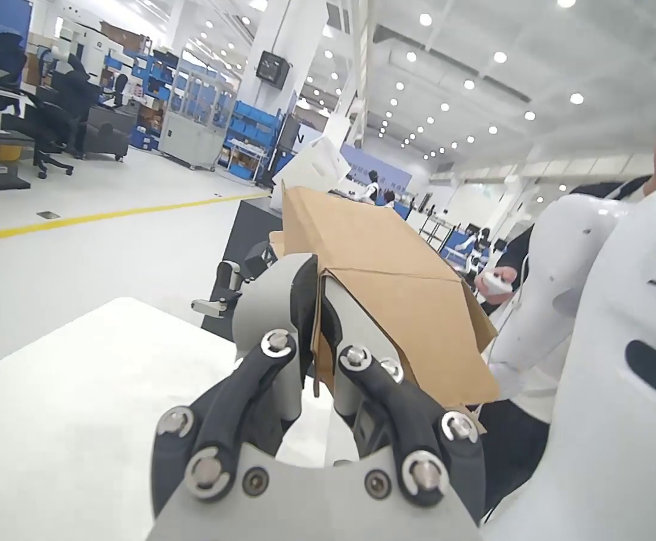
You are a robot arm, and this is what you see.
Query: From the camera, how far is the spot at (152,79)? Round it.
Result: Roughly 6.2 m from the viewpoint.
Query: What distance is there between the spot at (617,118) and the spot at (431,204)? Round it.
Result: My estimate is 3.9 m.
Query: Which lies at a shorter distance from the camera: the spot at (264,201) or the spot at (431,204)?
Result: The spot at (264,201), by the look of it.
Query: Find the distance between the spot at (263,1) and the camera. Round it.
Result: Somewhere near 6.0 m.
Query: I'd like to know which is nearer the camera: the spot at (185,80) or the spot at (400,187).
Result: The spot at (185,80) is the nearer one.
Query: What's the range from the camera to the spot at (617,118)? Round it.
Result: Around 5.1 m.
